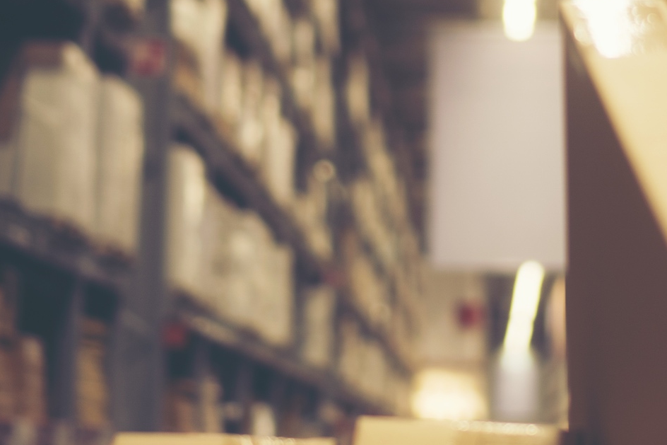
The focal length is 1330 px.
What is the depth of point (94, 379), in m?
4.543
